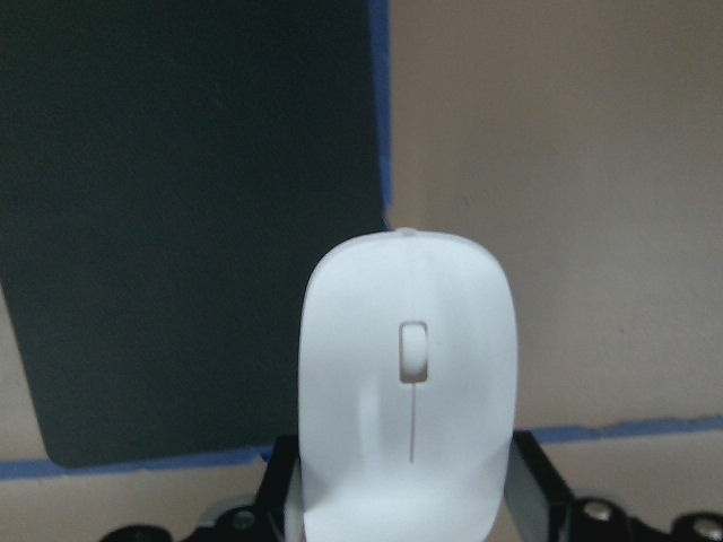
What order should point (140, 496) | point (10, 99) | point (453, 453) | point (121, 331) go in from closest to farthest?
point (453, 453) < point (10, 99) < point (121, 331) < point (140, 496)

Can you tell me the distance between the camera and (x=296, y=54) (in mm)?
218

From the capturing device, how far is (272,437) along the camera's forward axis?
261 millimetres

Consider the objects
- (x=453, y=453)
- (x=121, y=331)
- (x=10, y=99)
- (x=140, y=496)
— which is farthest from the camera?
(x=140, y=496)

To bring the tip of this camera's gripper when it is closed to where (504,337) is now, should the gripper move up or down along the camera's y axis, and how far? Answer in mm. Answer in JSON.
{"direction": "up", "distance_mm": 42}

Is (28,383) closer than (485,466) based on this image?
No

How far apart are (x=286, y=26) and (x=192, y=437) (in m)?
0.20

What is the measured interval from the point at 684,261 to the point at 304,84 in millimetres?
207

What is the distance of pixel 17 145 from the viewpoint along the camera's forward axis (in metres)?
0.21

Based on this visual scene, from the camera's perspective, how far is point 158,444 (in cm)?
25.5

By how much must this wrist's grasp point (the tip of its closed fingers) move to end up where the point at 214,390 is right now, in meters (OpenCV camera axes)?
(-0.085, -0.001, 0.091)

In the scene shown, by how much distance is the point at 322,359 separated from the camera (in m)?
0.14

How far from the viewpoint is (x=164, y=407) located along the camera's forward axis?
0.25m

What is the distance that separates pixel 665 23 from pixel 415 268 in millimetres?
193

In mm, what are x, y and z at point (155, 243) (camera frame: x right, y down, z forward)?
(-93, -11, 229)

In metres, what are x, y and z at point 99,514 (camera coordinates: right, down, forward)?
(-0.136, 0.126, 0.264)

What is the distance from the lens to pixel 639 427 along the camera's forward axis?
28.8 cm

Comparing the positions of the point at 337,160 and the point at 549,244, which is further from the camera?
the point at 549,244

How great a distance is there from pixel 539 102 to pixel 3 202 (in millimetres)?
237

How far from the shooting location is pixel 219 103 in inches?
8.58

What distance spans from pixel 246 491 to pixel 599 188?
23.4 cm

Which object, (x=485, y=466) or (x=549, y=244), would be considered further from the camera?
(x=549, y=244)

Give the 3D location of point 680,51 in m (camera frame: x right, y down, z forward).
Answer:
(0.144, -0.100, 0.239)

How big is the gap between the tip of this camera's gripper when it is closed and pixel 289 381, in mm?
107

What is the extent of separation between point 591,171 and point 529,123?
3.9 centimetres

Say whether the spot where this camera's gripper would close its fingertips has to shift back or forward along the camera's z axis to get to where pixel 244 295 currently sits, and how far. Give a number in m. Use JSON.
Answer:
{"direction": "forward", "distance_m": 0.081}

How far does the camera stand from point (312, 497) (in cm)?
14.2
